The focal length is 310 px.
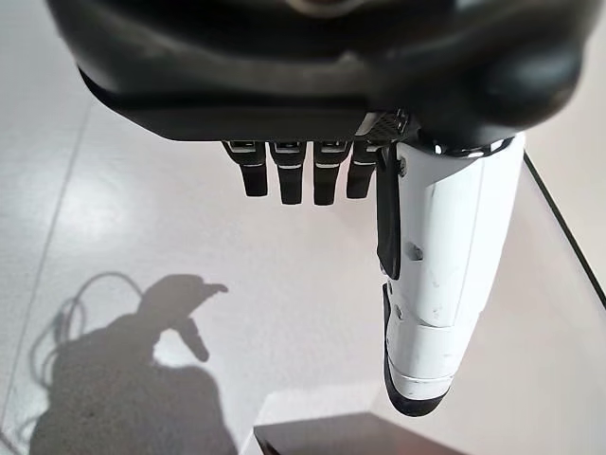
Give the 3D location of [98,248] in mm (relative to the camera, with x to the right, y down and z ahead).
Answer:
(-382, 44, 558)

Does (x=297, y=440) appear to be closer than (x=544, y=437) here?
Yes

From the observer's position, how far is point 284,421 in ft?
1.91

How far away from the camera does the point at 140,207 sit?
2.039ft

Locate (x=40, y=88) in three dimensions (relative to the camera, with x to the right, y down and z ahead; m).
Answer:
(-0.546, -0.274, 0.621)

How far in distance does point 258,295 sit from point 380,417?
1.217 ft

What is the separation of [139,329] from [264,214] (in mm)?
347

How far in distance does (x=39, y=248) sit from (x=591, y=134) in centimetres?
195.1

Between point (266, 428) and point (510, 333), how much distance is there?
0.82 meters

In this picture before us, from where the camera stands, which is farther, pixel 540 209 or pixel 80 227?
pixel 540 209

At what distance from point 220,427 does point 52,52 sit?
834mm

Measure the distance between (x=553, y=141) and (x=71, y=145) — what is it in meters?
1.83

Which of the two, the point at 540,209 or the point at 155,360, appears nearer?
the point at 155,360

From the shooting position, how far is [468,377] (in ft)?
2.71

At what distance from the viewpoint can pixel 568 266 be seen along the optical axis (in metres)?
1.30

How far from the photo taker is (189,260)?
0.62 meters

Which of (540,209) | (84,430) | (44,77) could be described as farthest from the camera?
(540,209)

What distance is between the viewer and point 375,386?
2.279 feet

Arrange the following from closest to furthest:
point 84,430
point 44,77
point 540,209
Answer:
point 84,430
point 44,77
point 540,209

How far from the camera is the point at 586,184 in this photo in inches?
55.52

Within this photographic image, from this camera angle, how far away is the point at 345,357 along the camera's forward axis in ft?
2.27

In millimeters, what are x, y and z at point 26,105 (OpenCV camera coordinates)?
(-549, -229, 595)

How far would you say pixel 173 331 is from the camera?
0.56m
